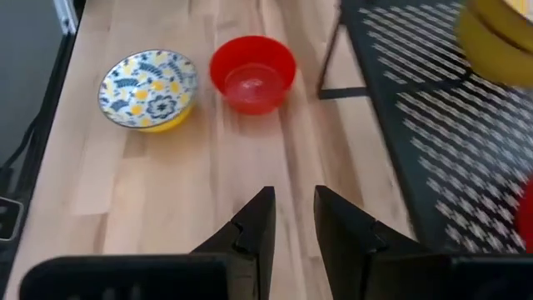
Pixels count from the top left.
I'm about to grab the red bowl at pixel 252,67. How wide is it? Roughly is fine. 11 centimeters
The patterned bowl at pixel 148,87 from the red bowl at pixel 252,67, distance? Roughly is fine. 16 centimeters
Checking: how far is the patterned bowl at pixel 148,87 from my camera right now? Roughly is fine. 39 centimeters
